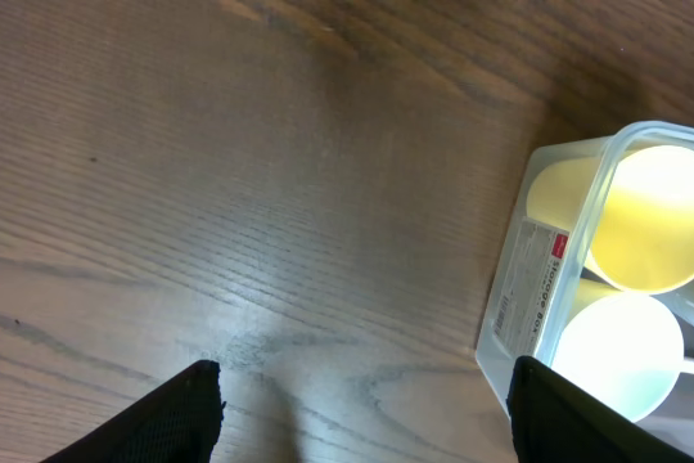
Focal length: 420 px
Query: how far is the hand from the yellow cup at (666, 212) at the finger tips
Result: That's about 22.2 cm.
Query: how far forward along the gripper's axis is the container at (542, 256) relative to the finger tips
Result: 12.9 cm from the fingertips.
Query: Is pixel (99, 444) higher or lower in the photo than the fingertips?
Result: Pixel (99, 444) is lower in the photo.
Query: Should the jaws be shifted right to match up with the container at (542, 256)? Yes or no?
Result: yes
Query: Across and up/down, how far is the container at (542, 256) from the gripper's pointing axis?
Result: It's 10.3 cm right and 4.0 cm down.
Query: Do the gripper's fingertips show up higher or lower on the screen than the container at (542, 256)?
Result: In the photo, the gripper's fingertips appear lower than the container at (542, 256).
